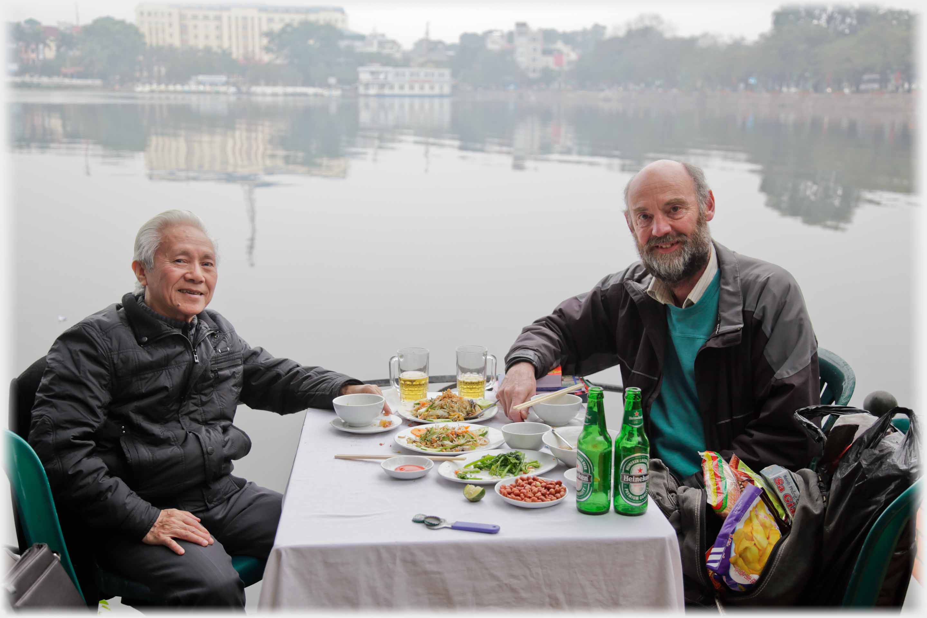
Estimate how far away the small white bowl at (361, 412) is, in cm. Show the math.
Edge pixels: (332, 404), (384, 404)
Actual span: about 13.4 cm
Span in pixels = 384 - 332 = 52 px
Focal length: about 750 px
Depth = focal length * actual span / span in pixels = 750 * 13.4 / 52 = 193.3 cm
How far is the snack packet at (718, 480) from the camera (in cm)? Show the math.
Edge pixels: (711, 451), (723, 517)
Actual span: about 15.6 cm
Span in pixels = sqrt((723 - 711)^2 + (517 - 451)^2) = 67 px
Depth = focal length * actual span / span in pixels = 750 * 15.6 / 67 = 174.6 cm
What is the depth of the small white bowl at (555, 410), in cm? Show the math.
Edge pixels: (535, 414), (581, 399)
Actual span: about 12.9 cm
Span in pixels = sqrt((581 - 535)^2 + (414 - 399)^2) = 48 px
Depth = focal length * actual span / span in pixels = 750 * 12.9 / 48 = 201.6 cm
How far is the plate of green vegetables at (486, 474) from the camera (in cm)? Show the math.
Edge pixels: (438, 474), (557, 459)
Actual span: about 26.5 cm
Span in pixels = sqrt((557 - 438)^2 + (474 - 459)^2) = 120 px
Depth = focal length * actual span / span in pixels = 750 * 26.5 / 120 = 165.6 cm
